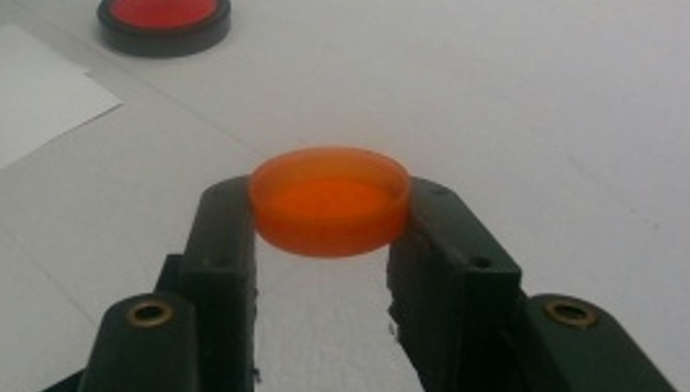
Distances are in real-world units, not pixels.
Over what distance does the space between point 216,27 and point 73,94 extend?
78mm

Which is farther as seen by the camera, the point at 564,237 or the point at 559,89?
the point at 559,89

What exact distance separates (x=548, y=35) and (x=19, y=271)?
28.4cm

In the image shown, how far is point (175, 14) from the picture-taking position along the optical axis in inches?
10.92

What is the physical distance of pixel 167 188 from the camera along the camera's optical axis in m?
0.20

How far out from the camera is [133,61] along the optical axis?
0.26 meters

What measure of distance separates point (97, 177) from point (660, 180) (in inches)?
8.62

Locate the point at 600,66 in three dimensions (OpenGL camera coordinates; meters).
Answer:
(0.126, 0.065, -0.299)

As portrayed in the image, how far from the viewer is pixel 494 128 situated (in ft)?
0.83

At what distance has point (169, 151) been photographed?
8.63 inches

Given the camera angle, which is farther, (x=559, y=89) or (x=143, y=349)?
(x=559, y=89)

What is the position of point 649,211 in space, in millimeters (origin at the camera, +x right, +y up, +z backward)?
(111, -6, -223)

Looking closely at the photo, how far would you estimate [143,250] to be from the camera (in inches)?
7.19

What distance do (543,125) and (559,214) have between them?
0.06 metres

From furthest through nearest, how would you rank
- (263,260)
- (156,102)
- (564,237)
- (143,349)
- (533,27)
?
(533,27), (156,102), (564,237), (263,260), (143,349)

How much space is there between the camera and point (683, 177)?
0.24 m

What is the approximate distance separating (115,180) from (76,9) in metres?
0.15

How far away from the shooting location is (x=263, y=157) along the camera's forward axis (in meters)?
0.22

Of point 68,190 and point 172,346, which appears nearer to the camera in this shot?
point 172,346

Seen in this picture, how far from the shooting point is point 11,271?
17.0cm

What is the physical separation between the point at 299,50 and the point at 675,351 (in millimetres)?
200

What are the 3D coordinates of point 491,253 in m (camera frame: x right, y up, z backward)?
(0.019, -0.008, -0.078)

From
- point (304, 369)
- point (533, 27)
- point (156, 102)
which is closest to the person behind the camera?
point (304, 369)
